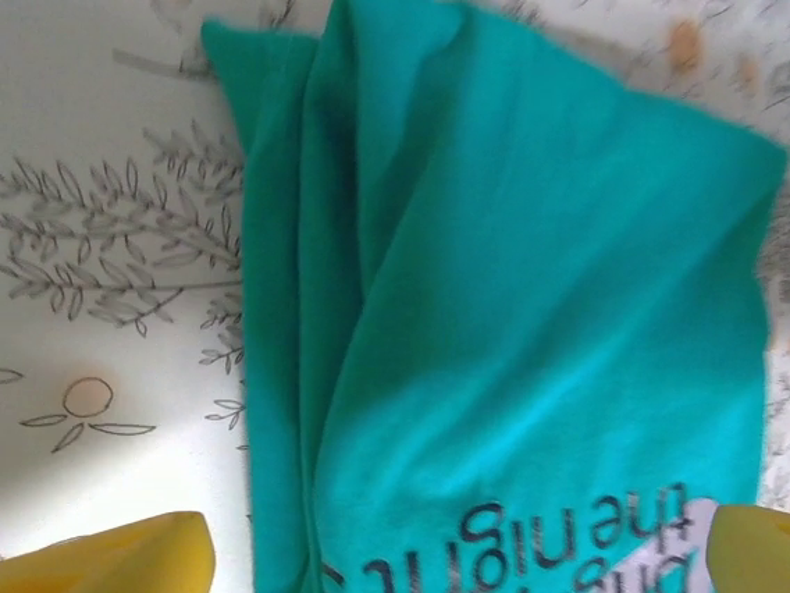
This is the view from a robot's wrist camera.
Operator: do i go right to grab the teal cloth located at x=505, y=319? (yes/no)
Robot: yes
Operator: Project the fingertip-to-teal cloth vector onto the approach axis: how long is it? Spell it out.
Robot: four centimetres
